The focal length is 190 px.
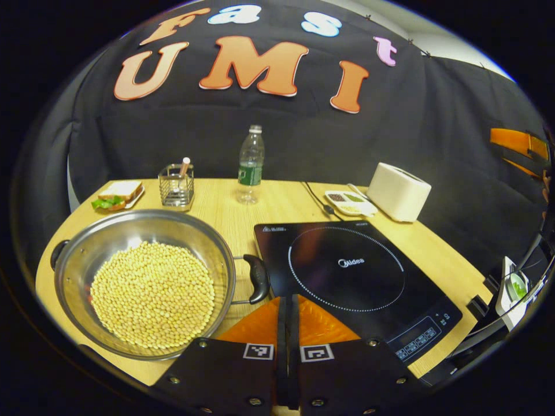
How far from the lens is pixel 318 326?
91 mm

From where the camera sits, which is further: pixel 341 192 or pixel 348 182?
pixel 348 182

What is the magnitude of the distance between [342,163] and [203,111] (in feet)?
2.143

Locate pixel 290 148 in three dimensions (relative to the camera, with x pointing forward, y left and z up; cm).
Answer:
(72.2, -5.1, 27.9)

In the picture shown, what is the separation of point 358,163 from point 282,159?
375 mm

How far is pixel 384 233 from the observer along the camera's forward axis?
17.36 inches

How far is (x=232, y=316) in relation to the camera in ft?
0.670

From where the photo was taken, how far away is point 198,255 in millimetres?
271

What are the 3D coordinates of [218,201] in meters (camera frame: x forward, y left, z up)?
(0.506, 0.168, 0.020)

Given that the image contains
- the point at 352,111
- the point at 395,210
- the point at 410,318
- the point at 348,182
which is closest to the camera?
the point at 410,318

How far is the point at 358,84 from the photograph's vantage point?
1.916ft

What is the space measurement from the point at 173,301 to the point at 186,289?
30 mm

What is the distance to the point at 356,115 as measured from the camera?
2.187 feet

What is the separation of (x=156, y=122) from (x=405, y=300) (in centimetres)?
90.8

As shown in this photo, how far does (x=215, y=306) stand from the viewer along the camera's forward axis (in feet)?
0.647

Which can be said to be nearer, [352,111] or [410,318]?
[410,318]

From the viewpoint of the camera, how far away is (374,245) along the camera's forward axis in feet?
1.010

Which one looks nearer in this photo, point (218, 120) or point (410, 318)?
point (410, 318)

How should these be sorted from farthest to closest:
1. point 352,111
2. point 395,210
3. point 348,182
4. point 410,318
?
point 348,182 → point 352,111 → point 395,210 → point 410,318

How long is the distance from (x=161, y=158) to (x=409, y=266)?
0.862m

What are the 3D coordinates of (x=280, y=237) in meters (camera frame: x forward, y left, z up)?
(0.305, -0.005, -0.055)

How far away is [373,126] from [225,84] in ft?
2.166

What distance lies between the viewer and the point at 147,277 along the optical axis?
20.8 cm
